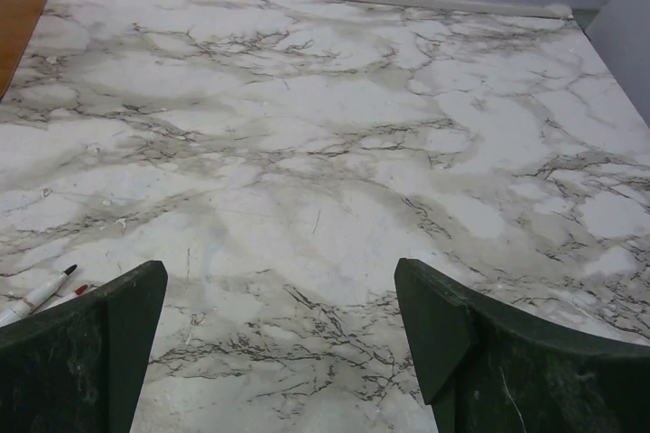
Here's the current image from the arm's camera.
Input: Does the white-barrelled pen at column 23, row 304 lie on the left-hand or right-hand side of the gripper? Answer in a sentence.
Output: From the hand's current position, the white-barrelled pen at column 23, row 304 is to the left.
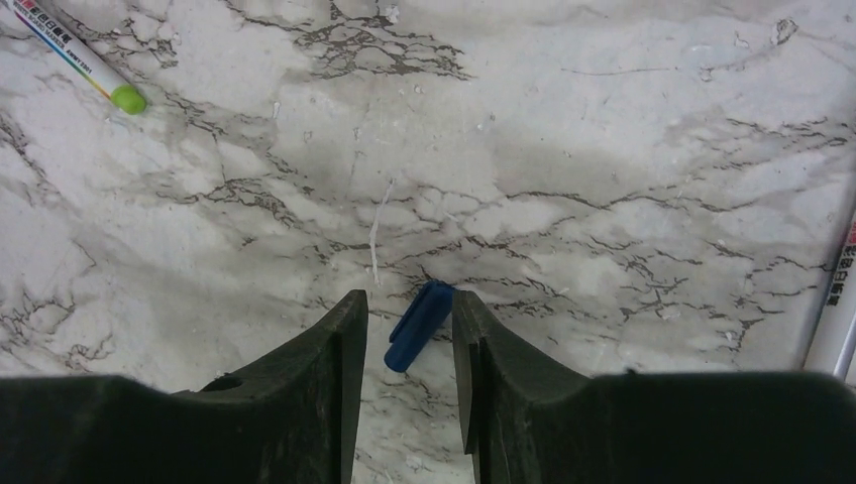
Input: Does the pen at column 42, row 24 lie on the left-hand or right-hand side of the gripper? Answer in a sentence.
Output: From the hand's current position, the pen at column 42, row 24 is to the left.
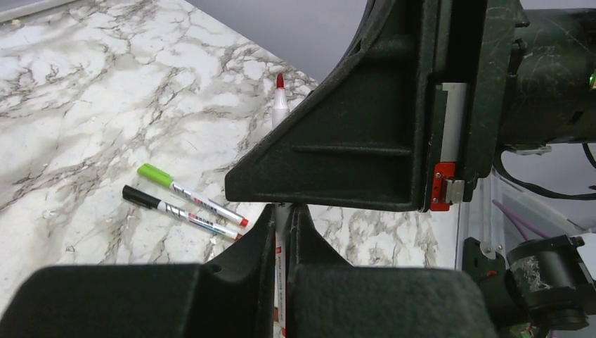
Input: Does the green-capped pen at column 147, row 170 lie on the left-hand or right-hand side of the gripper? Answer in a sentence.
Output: From the hand's current position, the green-capped pen at column 147, row 170 is to the left.
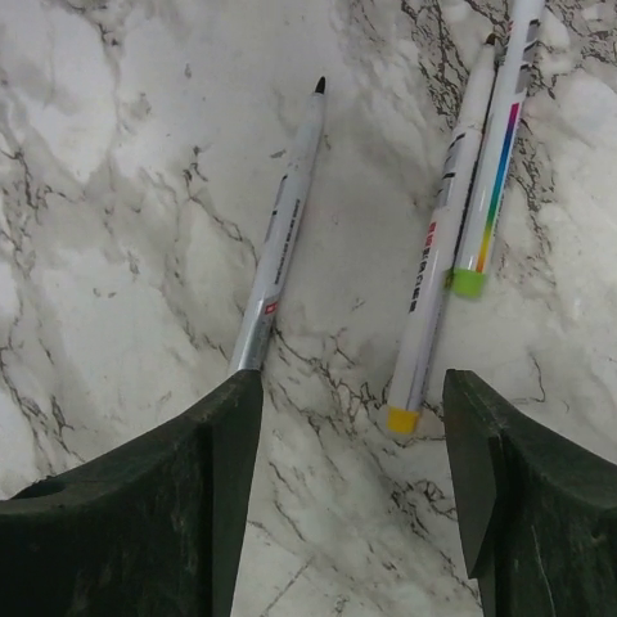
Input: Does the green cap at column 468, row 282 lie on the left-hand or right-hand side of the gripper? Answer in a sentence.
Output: From the hand's current position, the green cap at column 468, row 282 is to the right.
